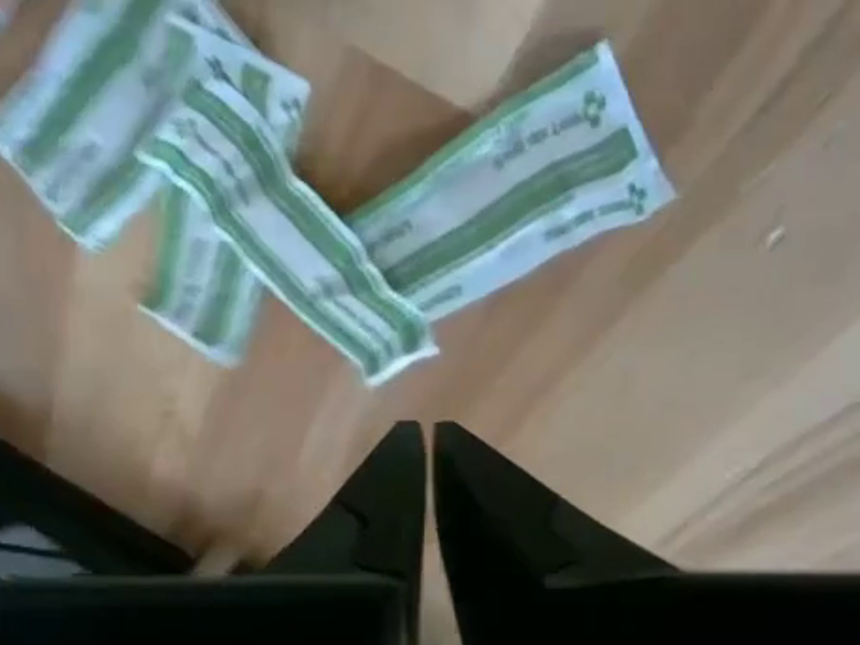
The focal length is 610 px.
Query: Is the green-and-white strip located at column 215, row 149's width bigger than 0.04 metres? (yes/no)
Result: no
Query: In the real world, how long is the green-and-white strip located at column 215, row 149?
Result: Around 0.085 metres long.
